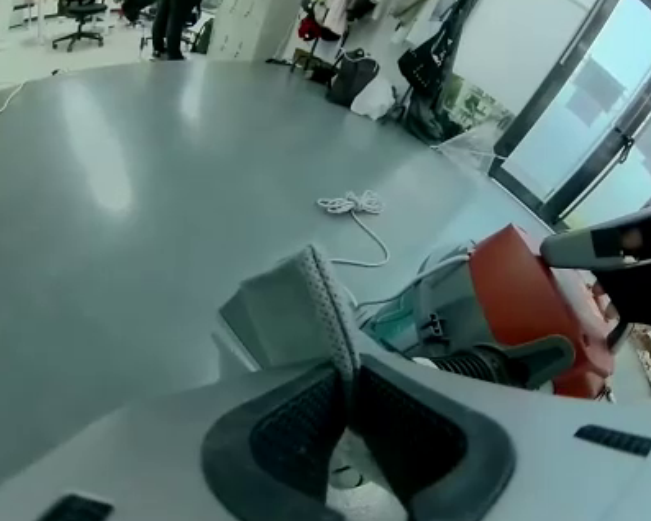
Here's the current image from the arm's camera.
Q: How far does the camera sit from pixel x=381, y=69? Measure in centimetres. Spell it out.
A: One hundred seventy-three centimetres.
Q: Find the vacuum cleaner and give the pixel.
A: x=532, y=297
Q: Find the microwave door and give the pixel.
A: Can't see any microwave door.
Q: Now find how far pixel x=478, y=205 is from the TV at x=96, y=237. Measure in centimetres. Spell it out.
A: Not visible.
